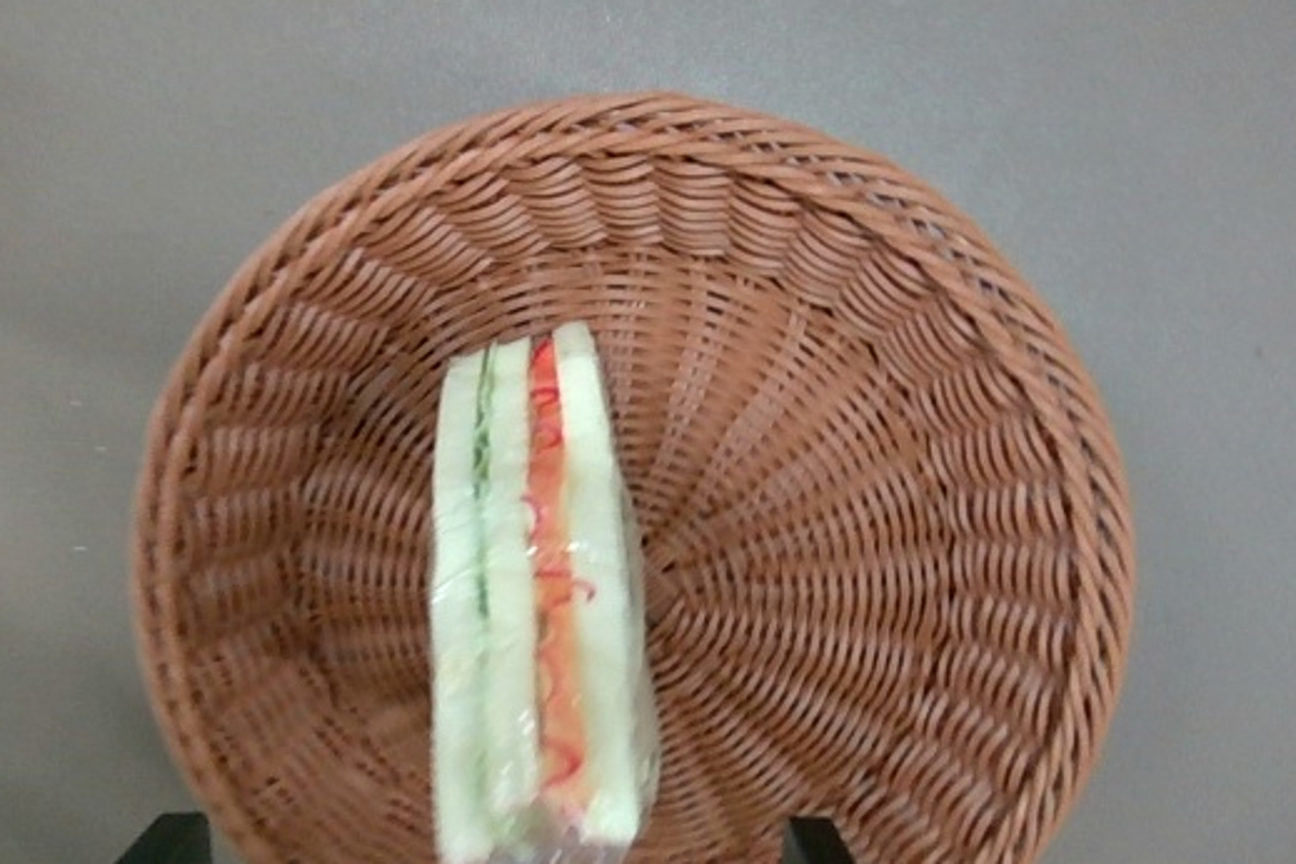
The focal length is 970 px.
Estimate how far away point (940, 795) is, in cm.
31.1
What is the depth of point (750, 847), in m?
0.344
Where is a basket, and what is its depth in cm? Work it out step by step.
Position in the image: (947, 533)
Edges: (199, 794), (1062, 337)
Size in the image = sqrt((1062 - 199)^2 + (794 - 337)^2) = 977 px
Real size ≈ 28.8 cm
Depth = focal length * real size / size in the image = 970 * 28.8 / 977 = 28.6 cm
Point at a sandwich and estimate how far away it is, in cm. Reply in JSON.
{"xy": [533, 633], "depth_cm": 23.8}
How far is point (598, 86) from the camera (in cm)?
30.0
